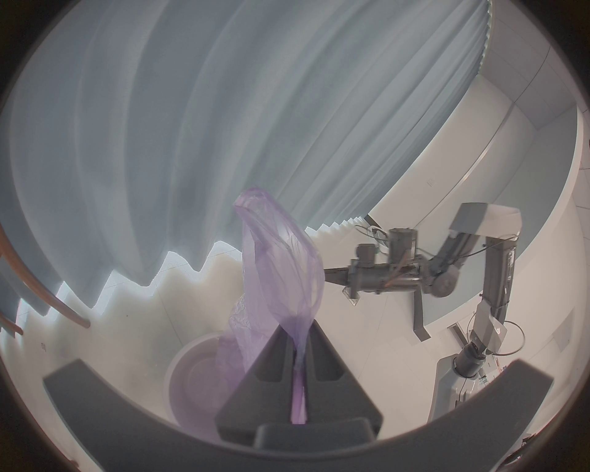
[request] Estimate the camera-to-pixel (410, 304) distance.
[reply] 1.176m.
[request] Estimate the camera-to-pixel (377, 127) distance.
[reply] 0.565m.
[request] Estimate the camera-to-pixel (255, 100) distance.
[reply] 0.247m.
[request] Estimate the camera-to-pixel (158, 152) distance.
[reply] 0.202m.
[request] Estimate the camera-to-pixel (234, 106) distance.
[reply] 0.257m.
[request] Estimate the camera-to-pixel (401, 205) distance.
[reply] 1.724m.
